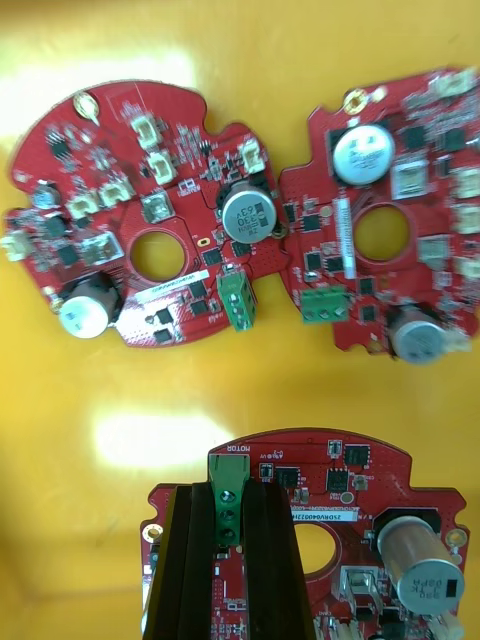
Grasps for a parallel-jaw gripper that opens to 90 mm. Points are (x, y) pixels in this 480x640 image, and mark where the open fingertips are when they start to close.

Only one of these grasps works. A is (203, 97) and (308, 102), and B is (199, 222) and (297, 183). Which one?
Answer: B

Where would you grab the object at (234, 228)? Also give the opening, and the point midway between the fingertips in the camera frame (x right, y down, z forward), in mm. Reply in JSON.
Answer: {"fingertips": [[184, 190], [304, 184]], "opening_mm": 37, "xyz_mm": [4, -38, 122]}

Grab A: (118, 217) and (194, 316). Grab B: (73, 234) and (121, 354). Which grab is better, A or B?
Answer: B

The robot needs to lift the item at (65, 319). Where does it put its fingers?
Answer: [[71, 251], [109, 343]]

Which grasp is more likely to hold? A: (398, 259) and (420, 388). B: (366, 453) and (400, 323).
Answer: A

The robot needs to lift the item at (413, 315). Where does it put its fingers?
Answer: [[353, 351], [468, 302]]

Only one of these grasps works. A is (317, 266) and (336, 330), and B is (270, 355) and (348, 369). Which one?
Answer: A

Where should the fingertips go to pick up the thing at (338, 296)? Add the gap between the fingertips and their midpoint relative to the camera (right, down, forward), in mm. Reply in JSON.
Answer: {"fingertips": [[324, 339], [325, 260]], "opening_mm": 31, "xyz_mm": [34, -3, 142]}

